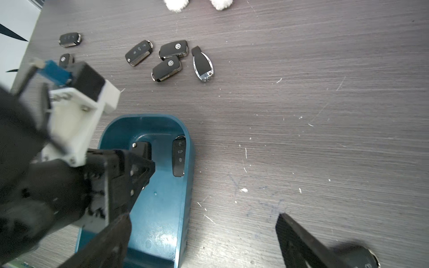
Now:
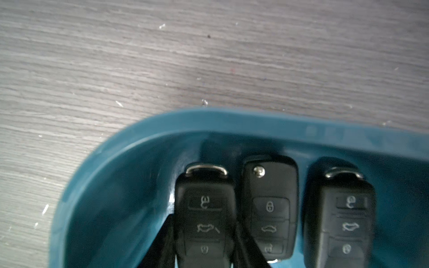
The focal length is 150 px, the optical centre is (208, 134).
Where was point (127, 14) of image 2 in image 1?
[133, 101]
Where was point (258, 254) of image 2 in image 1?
on the gripper
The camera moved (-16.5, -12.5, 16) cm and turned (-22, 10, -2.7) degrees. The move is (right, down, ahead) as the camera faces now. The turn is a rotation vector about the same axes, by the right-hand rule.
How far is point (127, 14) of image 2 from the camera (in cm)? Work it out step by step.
Match in image 1: (133, 101)
Lens distortion: small, but non-square pixels can throw off triangulation
Estimated depth ≈ 9.8 cm
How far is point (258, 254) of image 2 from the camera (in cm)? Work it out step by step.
Match in image 1: it moves with the camera, so can't triangulate
Estimated depth ≈ 6.2 cm
